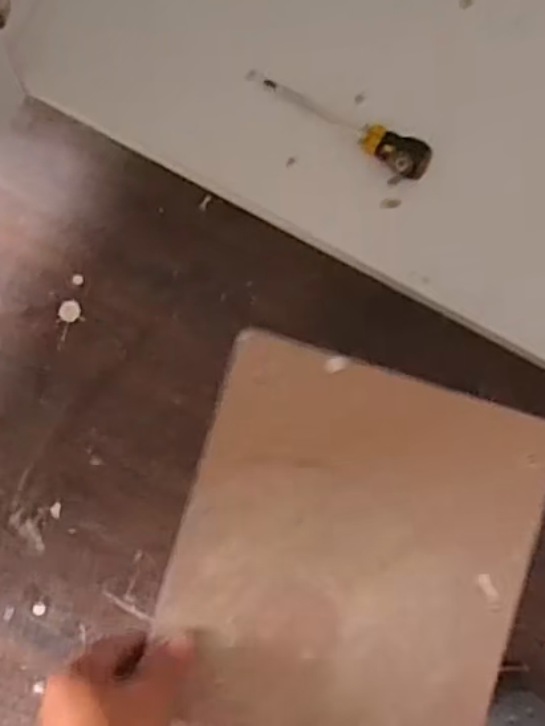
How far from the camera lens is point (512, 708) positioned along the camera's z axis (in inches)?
26.18

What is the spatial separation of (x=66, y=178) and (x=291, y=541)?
0.452 metres

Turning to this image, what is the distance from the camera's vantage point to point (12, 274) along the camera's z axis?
28.68 inches

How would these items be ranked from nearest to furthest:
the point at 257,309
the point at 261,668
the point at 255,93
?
the point at 261,668 < the point at 255,93 < the point at 257,309

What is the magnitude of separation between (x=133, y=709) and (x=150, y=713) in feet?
0.037

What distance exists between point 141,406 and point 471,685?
1.308 ft

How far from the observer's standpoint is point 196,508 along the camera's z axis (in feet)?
1.542

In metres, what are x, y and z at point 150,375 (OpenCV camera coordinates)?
(-0.120, 0.013, 0.732)

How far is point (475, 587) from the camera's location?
477 millimetres

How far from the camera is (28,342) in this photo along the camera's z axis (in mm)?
719

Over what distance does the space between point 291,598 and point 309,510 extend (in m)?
0.057

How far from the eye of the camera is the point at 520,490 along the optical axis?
492 millimetres

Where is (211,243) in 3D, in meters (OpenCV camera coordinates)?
(-0.061, -0.118, 0.754)

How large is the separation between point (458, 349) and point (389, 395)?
0.322 metres

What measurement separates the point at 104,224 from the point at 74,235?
30mm

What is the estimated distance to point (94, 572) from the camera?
694 mm

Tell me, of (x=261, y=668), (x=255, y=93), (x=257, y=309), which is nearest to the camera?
(x=261, y=668)

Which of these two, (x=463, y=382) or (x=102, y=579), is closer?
(x=102, y=579)

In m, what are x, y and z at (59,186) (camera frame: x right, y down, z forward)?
(-0.208, -0.171, 0.741)

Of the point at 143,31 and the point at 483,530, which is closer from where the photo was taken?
the point at 483,530

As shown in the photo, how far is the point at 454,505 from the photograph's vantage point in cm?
48.3

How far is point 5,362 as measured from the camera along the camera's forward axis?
2.347 feet

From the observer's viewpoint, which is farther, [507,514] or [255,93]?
[255,93]
